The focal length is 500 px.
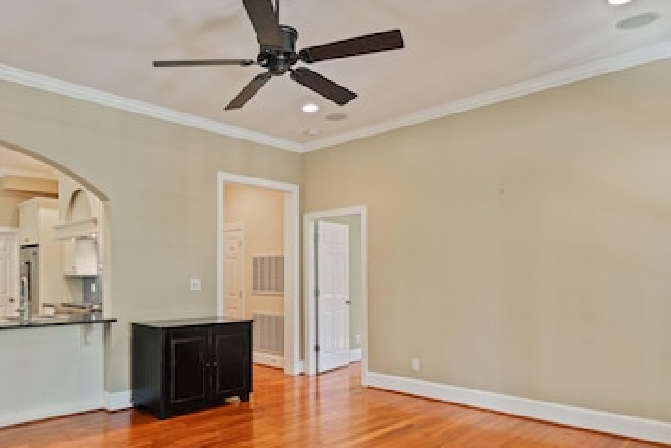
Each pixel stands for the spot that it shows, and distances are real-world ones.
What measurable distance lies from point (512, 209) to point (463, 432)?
2.17 metres

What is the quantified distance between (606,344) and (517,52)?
253cm

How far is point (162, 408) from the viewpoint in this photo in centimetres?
433

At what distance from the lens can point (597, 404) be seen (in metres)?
4.62

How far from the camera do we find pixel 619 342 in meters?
4.57

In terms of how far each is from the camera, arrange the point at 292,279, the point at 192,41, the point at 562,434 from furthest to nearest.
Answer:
the point at 292,279
the point at 562,434
the point at 192,41

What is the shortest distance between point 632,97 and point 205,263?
4.17 meters

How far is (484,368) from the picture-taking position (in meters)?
5.25

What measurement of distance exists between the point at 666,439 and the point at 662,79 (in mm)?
2833

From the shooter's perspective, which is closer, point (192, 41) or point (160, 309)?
point (192, 41)

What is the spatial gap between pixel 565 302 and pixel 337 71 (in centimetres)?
287

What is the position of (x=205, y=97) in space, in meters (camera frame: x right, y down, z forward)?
(-1.31, -1.22, 4.98)

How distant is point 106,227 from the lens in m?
4.71

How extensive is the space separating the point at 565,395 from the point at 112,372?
167 inches

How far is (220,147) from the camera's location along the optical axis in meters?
5.85

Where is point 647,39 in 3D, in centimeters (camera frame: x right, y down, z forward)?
(229, -135, 450)

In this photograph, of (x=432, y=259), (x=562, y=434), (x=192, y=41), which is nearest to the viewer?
(x=192, y=41)

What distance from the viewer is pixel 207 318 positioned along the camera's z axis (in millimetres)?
5286

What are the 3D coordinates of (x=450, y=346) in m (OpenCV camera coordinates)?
(1.17, 1.33, 5.51)

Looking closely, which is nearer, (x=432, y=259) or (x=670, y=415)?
(x=670, y=415)

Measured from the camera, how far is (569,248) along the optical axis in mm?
4906

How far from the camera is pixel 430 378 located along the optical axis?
18.4ft
